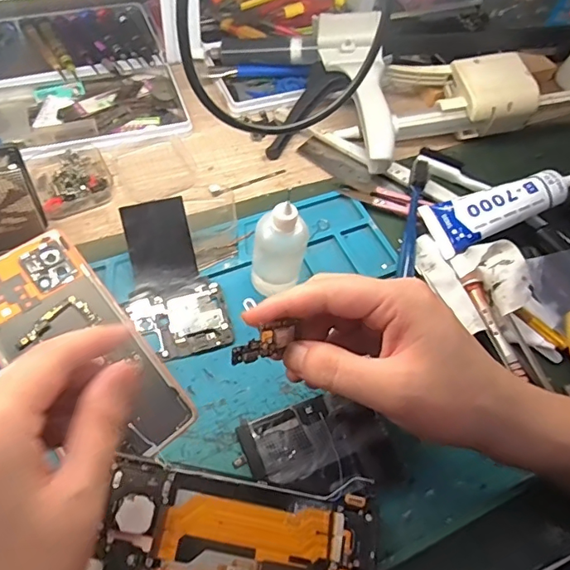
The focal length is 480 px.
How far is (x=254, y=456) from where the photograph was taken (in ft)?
0.94

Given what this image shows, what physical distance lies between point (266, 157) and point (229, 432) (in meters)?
0.24

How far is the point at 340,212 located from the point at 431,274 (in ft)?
0.28

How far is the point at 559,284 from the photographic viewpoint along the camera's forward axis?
14.89 inches

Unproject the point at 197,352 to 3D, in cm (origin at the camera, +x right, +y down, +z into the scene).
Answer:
(-5.8, 4.4, 32.0)

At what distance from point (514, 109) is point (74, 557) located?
0.45 meters

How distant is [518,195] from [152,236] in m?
0.28

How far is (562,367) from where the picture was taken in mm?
346

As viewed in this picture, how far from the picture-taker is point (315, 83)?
16.86 inches

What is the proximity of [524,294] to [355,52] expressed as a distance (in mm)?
246

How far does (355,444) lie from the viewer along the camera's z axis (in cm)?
29.6

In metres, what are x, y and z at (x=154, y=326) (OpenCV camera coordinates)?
(-0.089, 0.028, 0.324)

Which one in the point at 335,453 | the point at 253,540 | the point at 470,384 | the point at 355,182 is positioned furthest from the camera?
the point at 355,182

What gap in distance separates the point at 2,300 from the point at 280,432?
0.629ft

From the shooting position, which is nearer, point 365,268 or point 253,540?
point 253,540

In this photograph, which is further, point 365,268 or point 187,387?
point 365,268

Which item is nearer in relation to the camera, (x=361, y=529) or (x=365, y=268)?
(x=361, y=529)

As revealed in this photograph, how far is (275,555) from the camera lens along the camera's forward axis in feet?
0.86

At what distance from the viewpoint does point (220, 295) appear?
0.34 meters

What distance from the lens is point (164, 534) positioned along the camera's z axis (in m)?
0.26

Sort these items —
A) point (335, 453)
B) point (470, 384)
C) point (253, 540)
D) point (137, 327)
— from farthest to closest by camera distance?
point (137, 327) → point (335, 453) → point (253, 540) → point (470, 384)

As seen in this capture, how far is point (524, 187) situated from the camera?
38.4 centimetres

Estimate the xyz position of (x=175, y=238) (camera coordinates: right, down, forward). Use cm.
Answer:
(-7.9, -3.4, 33.9)
